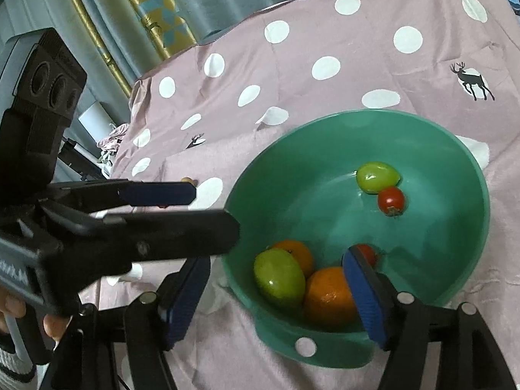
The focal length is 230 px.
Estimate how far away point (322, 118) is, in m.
0.232
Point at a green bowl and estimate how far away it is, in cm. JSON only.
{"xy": [300, 191], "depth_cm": 26.1}
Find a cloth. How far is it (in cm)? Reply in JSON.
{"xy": [380, 42], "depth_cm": 40.1}
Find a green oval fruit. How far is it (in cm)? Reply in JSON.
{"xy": [278, 276], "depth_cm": 14.9}
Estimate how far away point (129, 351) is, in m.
0.045
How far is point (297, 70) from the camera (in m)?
0.506
